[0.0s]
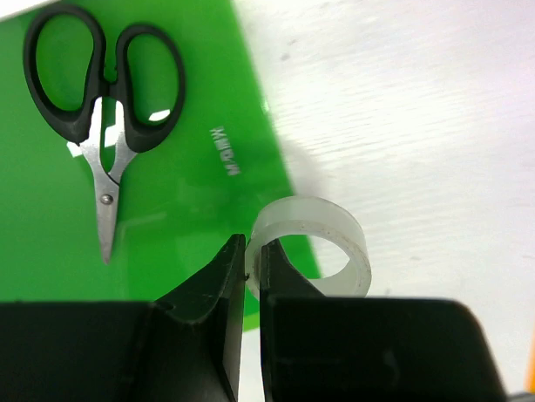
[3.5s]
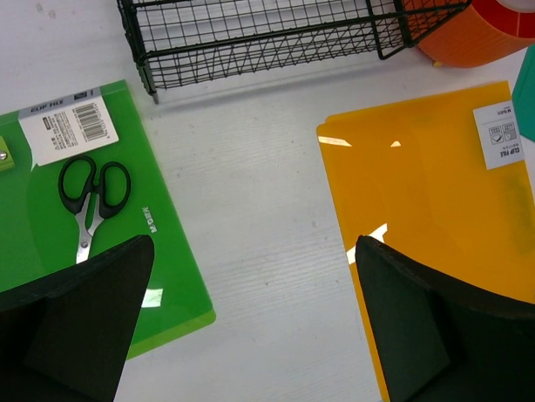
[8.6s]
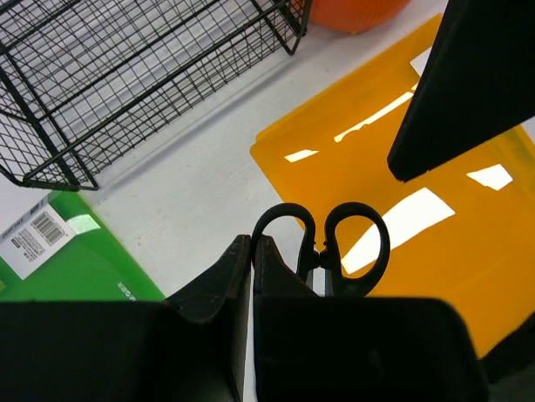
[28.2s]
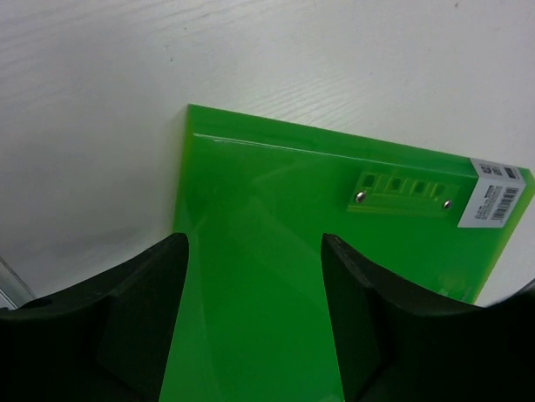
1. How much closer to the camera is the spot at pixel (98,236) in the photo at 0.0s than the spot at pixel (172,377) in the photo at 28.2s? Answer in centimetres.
3.4 cm.
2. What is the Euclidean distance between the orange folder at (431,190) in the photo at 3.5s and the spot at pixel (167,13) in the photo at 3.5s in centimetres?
32.8 cm.
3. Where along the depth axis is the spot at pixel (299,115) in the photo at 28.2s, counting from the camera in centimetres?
18.8 cm.
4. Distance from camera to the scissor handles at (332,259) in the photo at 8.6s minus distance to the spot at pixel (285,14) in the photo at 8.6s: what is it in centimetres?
-17.5 cm.
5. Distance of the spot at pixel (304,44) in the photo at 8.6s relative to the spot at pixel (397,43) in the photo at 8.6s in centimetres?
9.5 cm.
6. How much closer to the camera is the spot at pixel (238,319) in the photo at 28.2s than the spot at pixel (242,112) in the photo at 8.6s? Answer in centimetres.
14.0 cm.
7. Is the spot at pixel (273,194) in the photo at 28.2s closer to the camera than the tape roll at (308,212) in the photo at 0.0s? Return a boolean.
False
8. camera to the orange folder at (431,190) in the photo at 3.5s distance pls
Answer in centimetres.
37.7 cm.
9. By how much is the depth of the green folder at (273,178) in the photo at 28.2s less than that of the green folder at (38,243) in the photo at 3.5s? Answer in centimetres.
11.8 cm.
